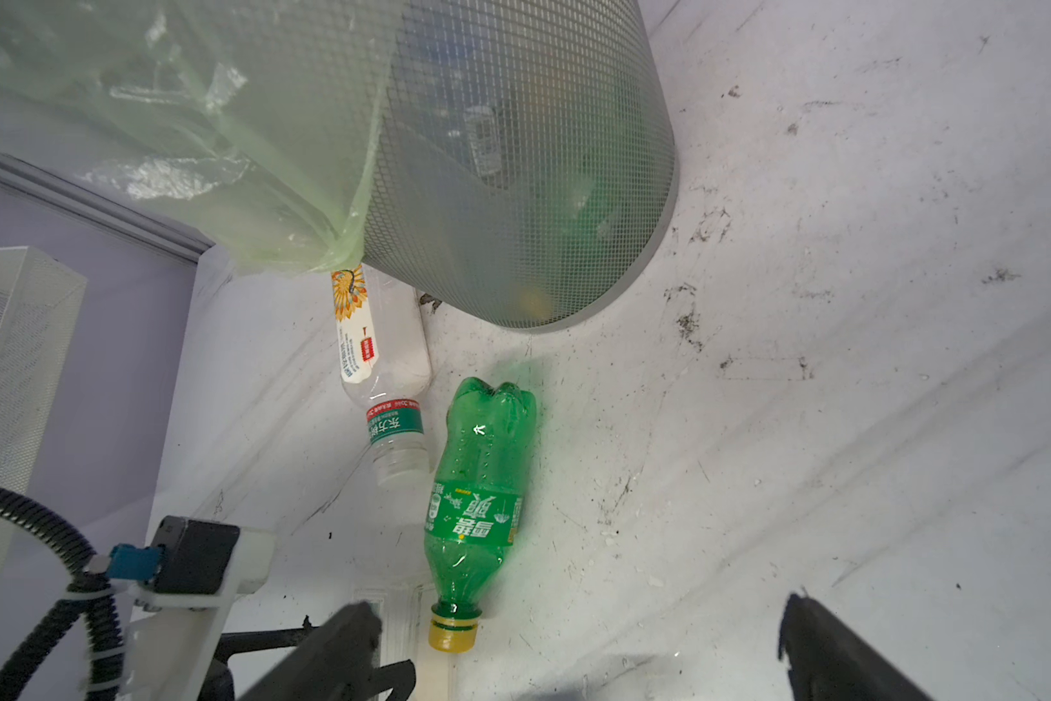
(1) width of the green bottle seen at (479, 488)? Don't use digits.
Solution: Fifty-eight millimetres
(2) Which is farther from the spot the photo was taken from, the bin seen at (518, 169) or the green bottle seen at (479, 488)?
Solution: The green bottle
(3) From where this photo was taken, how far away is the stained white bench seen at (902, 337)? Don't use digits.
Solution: Two hundred thirty-four millimetres
